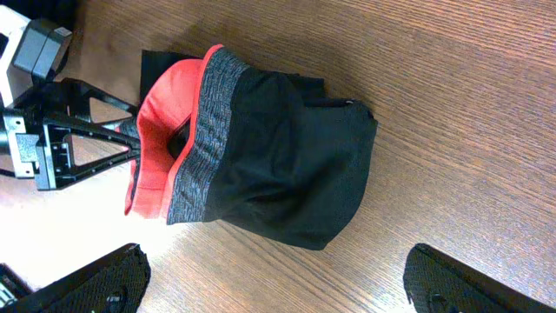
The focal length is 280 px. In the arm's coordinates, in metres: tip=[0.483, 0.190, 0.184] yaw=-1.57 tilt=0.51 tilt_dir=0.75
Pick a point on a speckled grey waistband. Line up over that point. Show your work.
Speckled grey waistband: pixel (224, 69)
Where the gripper would land: (344, 183)
Offset right in the image ≈ -0.096 m
Offset up in the image ≈ 0.100 m
Image right, in the arm's axes = (cos(yaw), sin(yaw)) = (cos(-1.57), sin(-1.57)) = (0.001, -1.000)
Image up, in the arm's axes = (-sin(yaw), cos(yaw)) = (1.000, 0.001)
Move = offset right × image right + offset up × image up = -0.096 × (0.001, -1.000) + 0.100 × (1.000, 0.001) = (0.100, 0.096) m
Target = tip + move = (0.483, 0.190) + (0.100, 0.096) = (0.583, 0.286) m
Distance to move = √(0.100² + 0.096²) = 0.139 m
Already lined up (within 0.02 m)? 0.139 ≥ 0.02, so no
